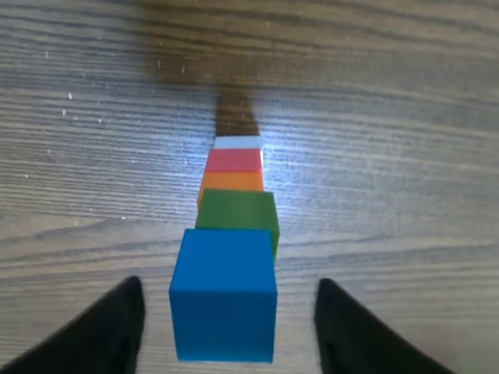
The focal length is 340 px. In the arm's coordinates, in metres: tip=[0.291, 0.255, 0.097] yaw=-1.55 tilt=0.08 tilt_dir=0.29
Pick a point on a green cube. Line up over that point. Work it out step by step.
Green cube: pixel (233, 209)
Where the gripper would land: (229, 294)
Error right in the picture ≈ -0.001 m
Error up in the picture ≈ 0.015 m
Picture right, in the arm's axes = (cos(yaw), sin(yaw)) = (cos(-1.55), sin(-1.55)) = (0.021, -1.000)
Picture up, in the arm's axes = (-sin(yaw), cos(yaw)) = (1.000, 0.021)
Move = error right × picture right + error up × picture up = -0.001 × (0.021, -1.000) + 0.015 × (1.000, 0.021) = (0.015, 0.001) m
Goal = tip + move = (0.291, 0.255) + (0.015, 0.001) = (0.306, 0.256) m
Length of the move = √(0.015² + 0.001²) = 0.015 m
Lined up before moving (within 0.02 m)? 0.015 < 0.02, so yes
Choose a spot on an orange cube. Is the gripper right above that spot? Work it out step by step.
Orange cube: pixel (244, 181)
Where the gripper would land: (229, 294)
Error right in the picture ≈ 0.003 m
Error up in the picture ≈ 0.016 m
Picture right, in the arm's axes = (cos(yaw), sin(yaw)) = (cos(-1.55), sin(-1.55)) = (0.021, -1.000)
Picture up, in the arm's axes = (-sin(yaw), cos(yaw)) = (1.000, 0.021)
Move = error right × picture right + error up × picture up = 0.003 × (0.021, -1.000) + 0.016 × (1.000, 0.021) = (0.016, -0.003) m
Goal = tip + move = (0.291, 0.255) + (0.016, -0.003) = (0.307, 0.252) m
Length of the move = √(0.016² + (-0.003)²) = 0.016 m
Lined up (within 0.02 m)? 0.016 < 0.02, so yes
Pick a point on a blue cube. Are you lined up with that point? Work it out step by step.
Blue cube: pixel (224, 294)
Where the gripper would land: (229, 294)
Error right in the picture ≈ -0.002 m
Error up in the picture ≈ 0.012 m
Picture right, in the arm's axes = (cos(yaw), sin(yaw)) = (cos(-1.55), sin(-1.55)) = (0.021, -1.000)
Picture up, in the arm's axes = (-sin(yaw), cos(yaw)) = (1.000, 0.021)
Move = error right × picture right + error up × picture up = -0.002 × (0.021, -1.000) + 0.012 × (1.000, 0.021) = (0.012, 0.002) m
Goal = tip + move = (0.291, 0.255) + (0.012, 0.002) = (0.303, 0.257) m
Length of the move = √(0.012² + 0.002²) = 0.012 m
Lined up (within 0.02 m)? 0.012 < 0.02, so yes
